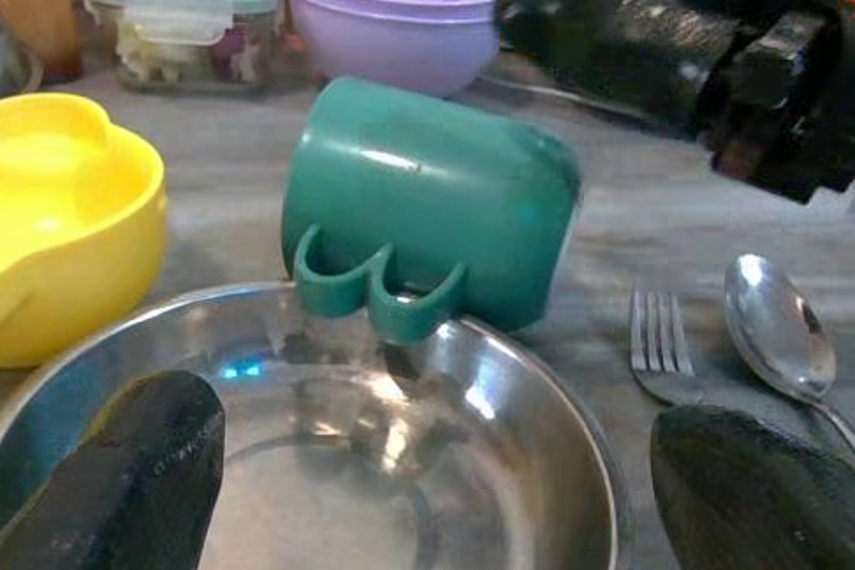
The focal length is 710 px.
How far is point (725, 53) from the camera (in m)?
0.169
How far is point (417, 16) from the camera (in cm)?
39.4
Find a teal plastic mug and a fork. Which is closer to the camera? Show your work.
Teal plastic mug: pixel (428, 213), depth ≈ 23.5 cm
Fork: pixel (658, 358), depth ≈ 27.8 cm
Compare the depths: 23.5 < 27.8
Answer: teal plastic mug
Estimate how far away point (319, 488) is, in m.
0.216
